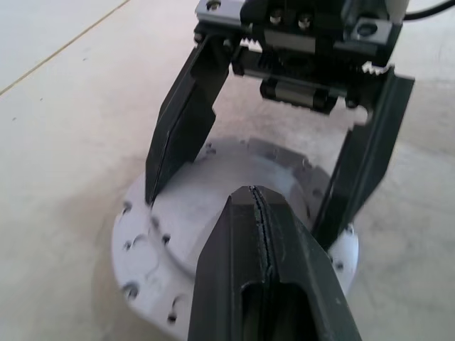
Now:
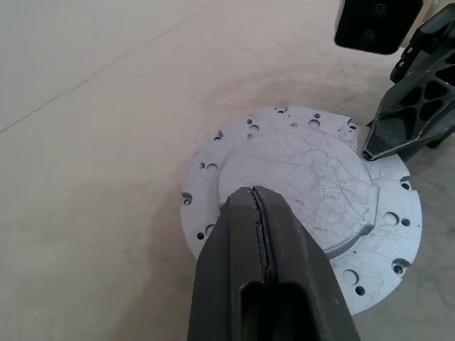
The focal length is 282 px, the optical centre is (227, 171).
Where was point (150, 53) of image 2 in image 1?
[45, 65]
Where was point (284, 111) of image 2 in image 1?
moved
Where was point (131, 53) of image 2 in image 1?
[23, 67]
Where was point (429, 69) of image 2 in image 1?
moved
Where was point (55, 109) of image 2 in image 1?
out of view
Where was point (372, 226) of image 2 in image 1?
hidden
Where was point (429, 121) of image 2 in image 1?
moved
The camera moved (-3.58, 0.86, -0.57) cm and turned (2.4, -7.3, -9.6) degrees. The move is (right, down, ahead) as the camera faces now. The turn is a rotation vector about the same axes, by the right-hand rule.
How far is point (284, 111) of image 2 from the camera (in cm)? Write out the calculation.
Match in image 1: it moved, so can't triangulate
Depth: about 13.7 cm
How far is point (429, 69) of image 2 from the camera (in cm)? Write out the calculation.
Match in image 1: it moved, so can't triangulate
Depth: about 11.2 cm
